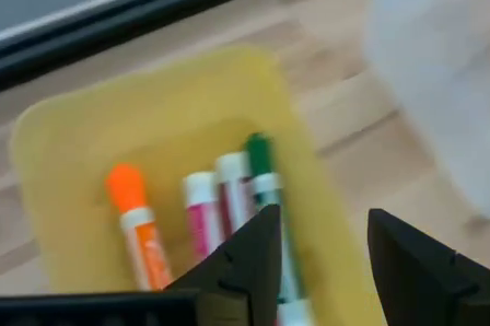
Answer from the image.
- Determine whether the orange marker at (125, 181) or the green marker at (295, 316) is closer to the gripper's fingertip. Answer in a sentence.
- When the orange marker at (125, 181) and the green marker at (295, 316) are compared by distance to the fingertips, the closer is the green marker.
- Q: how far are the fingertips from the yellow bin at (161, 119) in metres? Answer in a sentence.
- The distance from the fingertips to the yellow bin is 0.160 m.
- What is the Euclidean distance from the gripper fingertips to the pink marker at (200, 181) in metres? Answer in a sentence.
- Distance from the claw tips to the pink marker at (200, 181) is estimated at 0.114 m.
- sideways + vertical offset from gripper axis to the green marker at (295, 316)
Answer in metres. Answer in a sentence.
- The gripper should go 0.011 m to the left and 0.076 m down.
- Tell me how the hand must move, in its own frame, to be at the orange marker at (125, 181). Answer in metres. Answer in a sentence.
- Go 0.110 m to the left, 0.025 m down and 0.090 m forward.
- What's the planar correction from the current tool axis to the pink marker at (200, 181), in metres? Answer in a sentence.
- The gripper should go 0.066 m to the left and 0.025 m down.
